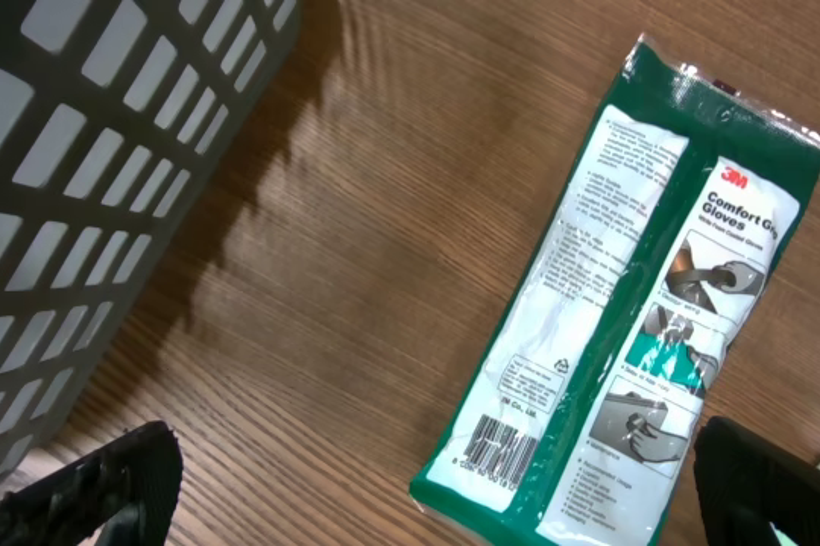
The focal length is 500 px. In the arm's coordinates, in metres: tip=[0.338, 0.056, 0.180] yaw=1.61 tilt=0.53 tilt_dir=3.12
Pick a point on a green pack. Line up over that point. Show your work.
Green pack: pixel (550, 470)
Spot straight below the gripper: (426, 357)
Offset right in the picture ≈ 0.069 m
Offset up in the picture ≈ -0.061 m
Picture right, in the arm's axes = (cos(yaw), sin(yaw)) = (cos(1.61), sin(1.61)) = (-0.039, 0.999)
Picture up, in the arm's axes = (-sin(yaw), cos(yaw)) = (-0.999, -0.039)
Move = offset right * picture right + offset up * picture up = 0.069 * (-0.039, 0.999) + (-0.061) * (-0.999, -0.039) = (0.058, 0.071) m
New position = tip + move = (0.338, 0.056) + (0.058, 0.071) = (0.396, 0.127) m
Distance to move = sqrt(0.058^2 + 0.071^2) = 0.092 m
Lined up before the move (within 0.02 m)? 0.092 >= 0.02, so no
